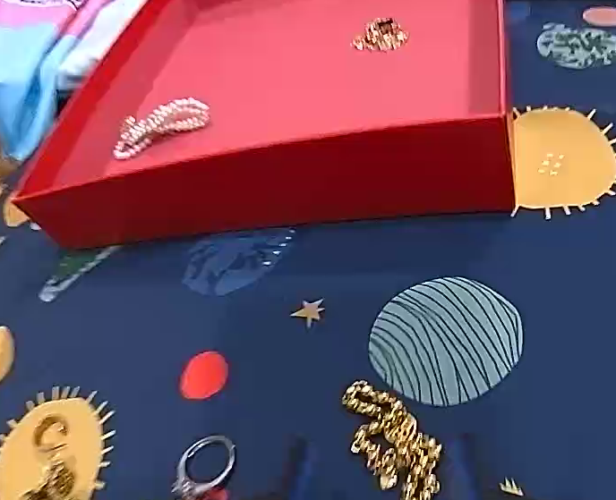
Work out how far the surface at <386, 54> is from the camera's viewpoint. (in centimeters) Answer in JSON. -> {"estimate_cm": 29.1}
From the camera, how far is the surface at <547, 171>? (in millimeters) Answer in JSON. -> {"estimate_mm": 206}
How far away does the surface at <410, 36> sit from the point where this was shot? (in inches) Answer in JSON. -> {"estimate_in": 11.6}
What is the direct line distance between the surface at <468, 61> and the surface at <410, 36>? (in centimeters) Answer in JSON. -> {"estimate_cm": 4.6}
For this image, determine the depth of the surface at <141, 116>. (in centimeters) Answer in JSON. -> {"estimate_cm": 34.8}
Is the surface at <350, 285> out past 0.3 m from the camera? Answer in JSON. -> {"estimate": false}
